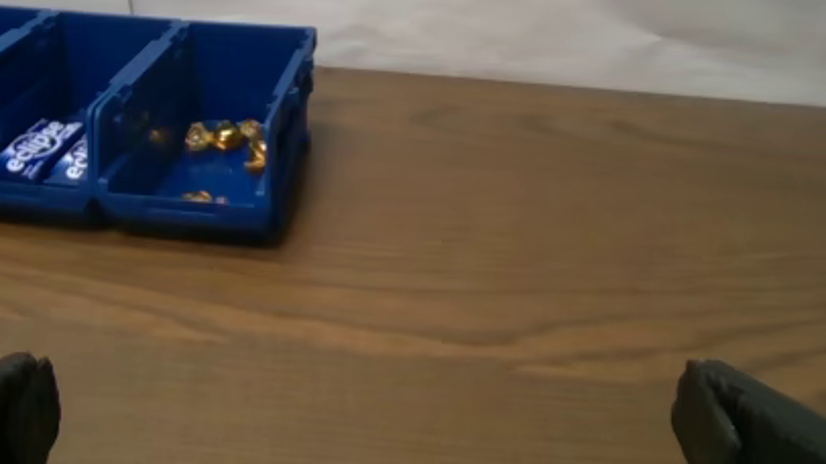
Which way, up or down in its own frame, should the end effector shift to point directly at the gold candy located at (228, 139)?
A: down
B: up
A: down
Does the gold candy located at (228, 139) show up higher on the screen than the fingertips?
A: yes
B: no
A: yes
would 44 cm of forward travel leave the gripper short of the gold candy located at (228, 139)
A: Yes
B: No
B: No
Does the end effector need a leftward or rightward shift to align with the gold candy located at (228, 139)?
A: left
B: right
A: left
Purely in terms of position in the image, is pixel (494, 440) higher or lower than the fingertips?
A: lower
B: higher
A: lower
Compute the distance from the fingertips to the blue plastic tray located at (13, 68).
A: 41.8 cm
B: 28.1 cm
A: 41.8 cm
